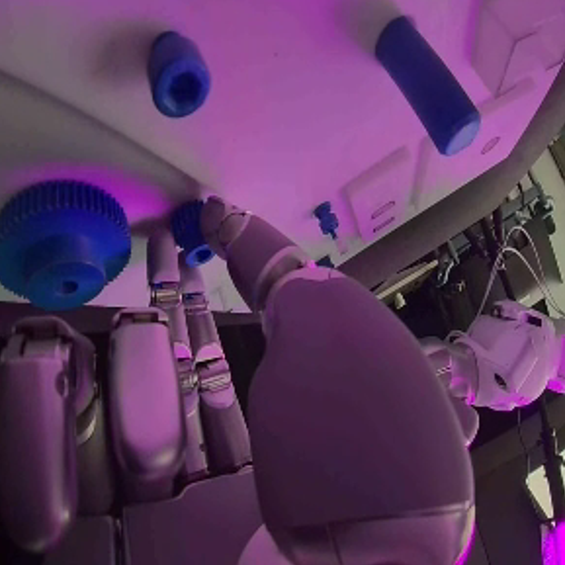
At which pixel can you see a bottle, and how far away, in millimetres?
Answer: I can't see the bottle here.
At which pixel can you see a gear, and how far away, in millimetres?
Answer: [61, 241], 75 millimetres
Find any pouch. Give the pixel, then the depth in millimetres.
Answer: I don't see the pouch anywhere in the frame.
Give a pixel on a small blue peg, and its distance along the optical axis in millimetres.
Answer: [325, 217], 185 millimetres
